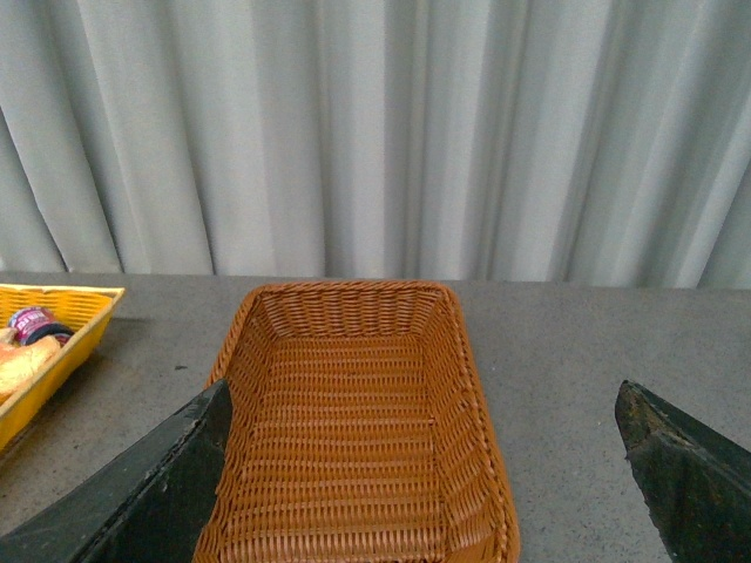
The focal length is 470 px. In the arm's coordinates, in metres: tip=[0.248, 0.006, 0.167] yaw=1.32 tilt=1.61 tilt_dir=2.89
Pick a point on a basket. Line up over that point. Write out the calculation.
Basket: at (364, 456)
Where the gripper would land: below the image
Error right in the image ≈ -0.022 m
Error up in the image ≈ 0.214 m
Image right, in the arm's axes = (cos(yaw), sin(yaw)) = (cos(1.32), sin(1.32)) = (0.248, 0.969)
Image up, in the arm's axes = (-sin(yaw), cos(yaw)) = (-0.969, 0.248)
Move = error right × image right + error up × image up = -0.022 × (0.248, 0.969) + 0.214 × (-0.969, 0.248) = (-0.213, 0.032) m
New position = tip + move = (0.248, 0.006) + (-0.213, 0.032) = (0.035, 0.038) m
Distance to move = √((-0.213)² + 0.032²) = 0.215 m
Lined up before the move (within 0.02 m)? 0.215 ≥ 0.02, so no
